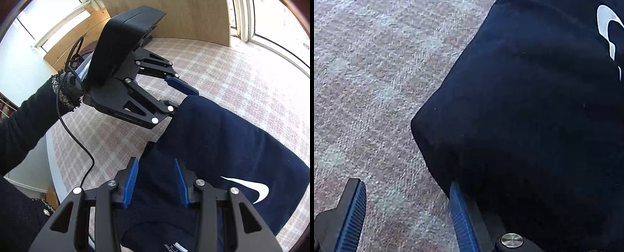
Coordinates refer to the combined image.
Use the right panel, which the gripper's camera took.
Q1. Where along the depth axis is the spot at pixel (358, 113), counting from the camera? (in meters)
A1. 0.161m

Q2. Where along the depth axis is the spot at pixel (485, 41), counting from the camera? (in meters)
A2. 0.144m

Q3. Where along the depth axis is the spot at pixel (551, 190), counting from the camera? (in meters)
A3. 0.116m

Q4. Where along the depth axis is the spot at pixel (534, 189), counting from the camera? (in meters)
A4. 0.114m

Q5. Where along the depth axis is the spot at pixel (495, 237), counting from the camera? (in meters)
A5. 0.081m

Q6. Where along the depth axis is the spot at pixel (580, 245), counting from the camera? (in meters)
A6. 0.120m

